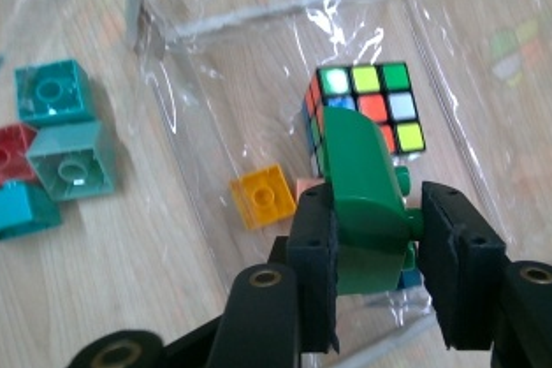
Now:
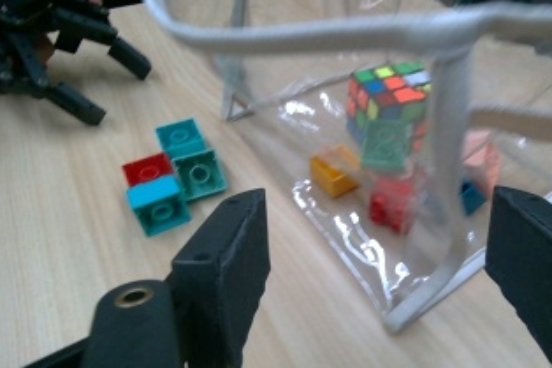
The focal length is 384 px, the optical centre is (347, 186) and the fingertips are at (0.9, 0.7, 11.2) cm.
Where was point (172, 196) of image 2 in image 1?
[21, 223]
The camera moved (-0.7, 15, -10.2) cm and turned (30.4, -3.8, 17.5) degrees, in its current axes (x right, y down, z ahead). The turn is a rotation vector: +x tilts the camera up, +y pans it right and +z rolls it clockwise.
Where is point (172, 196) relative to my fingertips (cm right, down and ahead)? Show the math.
In image 1: (21, 223)
Lens distortion: small
Corrected for the turn = (21, 223) rotated by (-30.4, 3.8, -17.5) degrees = (38, 582)
Disparity in y = 582 − 196 = 386 px
Pixels from centre = 582 − 186 = 396 px
Depth = (focal length × move down − pixels from centre × move ahead) / disparity = (384 × 15 − 396 × (-10.2)) / 386 = (5760 − (-4039.2)) / 386 = 9799.2 / 386 = 25.4 cm
Right of the camera = (x − centre x) × depth / focal length = (172 − 347) × 25.4 / 384 = -11.6 cm
Down from the camera = (y − centre y) × depth / focal length = (196 − 186) × 25.4 / 384 = 0.7 cm
From the fingertips = (right, down, depth) − fingertips = (-11.6, 0.7, 25.4) − (0.9, 0.7, 11.2) = (-12.5, 0.0, 14.2) cm
Would closing now pinch that exact spot? no
